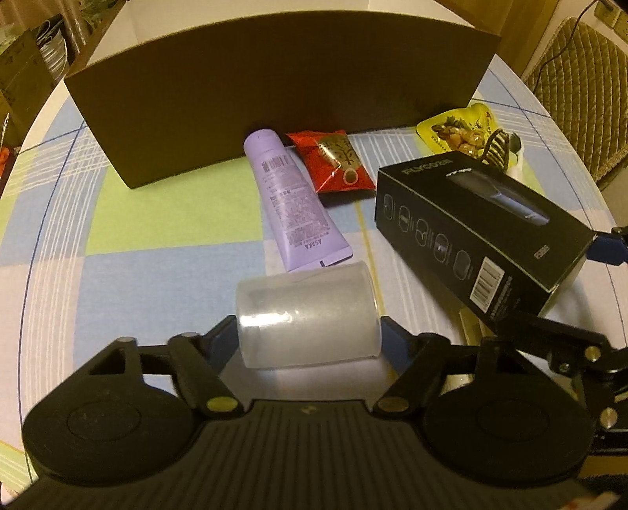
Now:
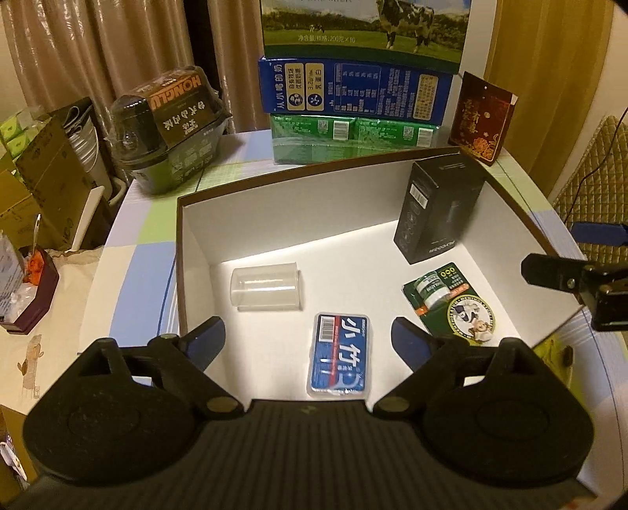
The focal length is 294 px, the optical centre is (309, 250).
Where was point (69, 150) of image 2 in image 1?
[39, 59]
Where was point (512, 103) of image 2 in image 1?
out of view
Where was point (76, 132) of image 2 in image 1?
[47, 42]
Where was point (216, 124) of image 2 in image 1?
out of view
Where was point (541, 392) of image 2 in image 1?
on the gripper
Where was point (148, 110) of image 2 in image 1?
out of view
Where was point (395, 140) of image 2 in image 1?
out of view
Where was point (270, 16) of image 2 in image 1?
out of view
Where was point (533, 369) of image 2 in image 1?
on the gripper
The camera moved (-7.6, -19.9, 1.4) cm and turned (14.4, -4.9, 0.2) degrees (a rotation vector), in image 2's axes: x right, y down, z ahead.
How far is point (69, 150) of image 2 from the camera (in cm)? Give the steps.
Match in image 1: (39, 59)
Lens distortion: too large to triangulate
Depth by eye ~ 84.1 cm
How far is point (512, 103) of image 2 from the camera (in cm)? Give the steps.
Match in image 1: out of view, so can't triangulate
Depth by eye ~ 38.6 cm
